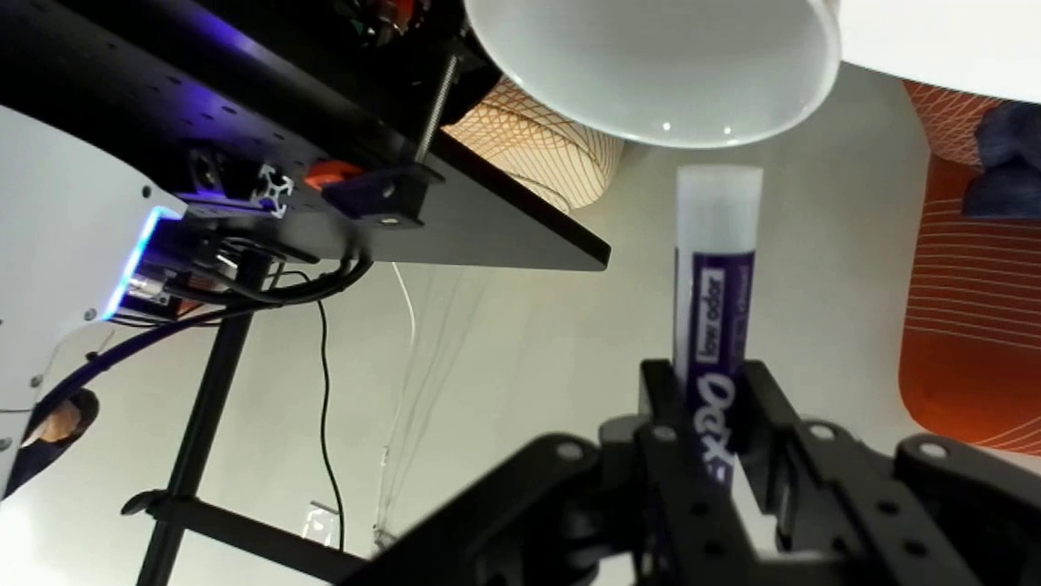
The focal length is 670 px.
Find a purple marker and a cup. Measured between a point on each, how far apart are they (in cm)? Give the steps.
Purple marker: pixel (717, 189), depth ≈ 14.3 cm
Cup: pixel (681, 74), depth ≈ 20.7 cm
Offset across the image ≈ 4.9 cm
Depth offset = 20.7 − 14.3 = 6.4 cm
Distance = √(offset across the image² + depth offset²) = √(4.9² + 6.4²) = 8.1 cm
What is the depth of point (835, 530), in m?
0.099
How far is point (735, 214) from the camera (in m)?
0.145
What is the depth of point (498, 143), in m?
1.200
